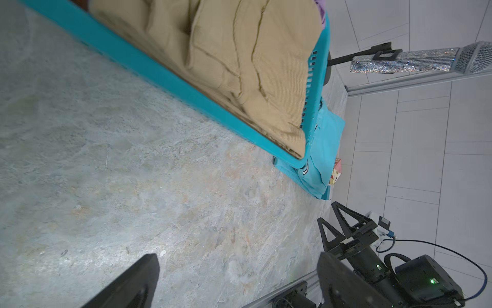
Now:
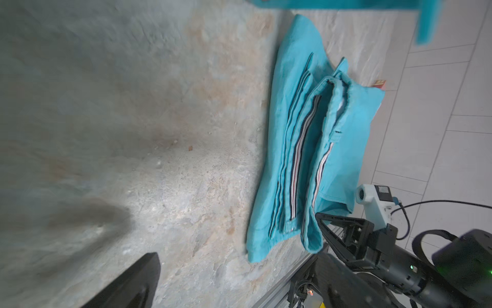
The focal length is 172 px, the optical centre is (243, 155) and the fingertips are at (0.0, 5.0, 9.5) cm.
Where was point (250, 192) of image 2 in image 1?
[244, 221]
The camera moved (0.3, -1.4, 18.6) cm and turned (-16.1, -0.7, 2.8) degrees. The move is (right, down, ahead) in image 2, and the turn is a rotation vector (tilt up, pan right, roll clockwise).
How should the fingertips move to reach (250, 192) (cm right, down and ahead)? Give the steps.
In image 1: (244, 221)
Lens distortion: small, but non-square pixels can throw off triangulation
Depth ≈ 17.9 cm
Right of the camera ≈ 0.7 cm
Down from the camera ≈ 3.6 cm
From the fingertips = (right, down, depth) - fingertips = (0.7, 3.6, 17.9) - (0.0, 5.0, 9.5) = (0.7, -1.4, 8.4) cm
Is that point where the fingertips would close? no
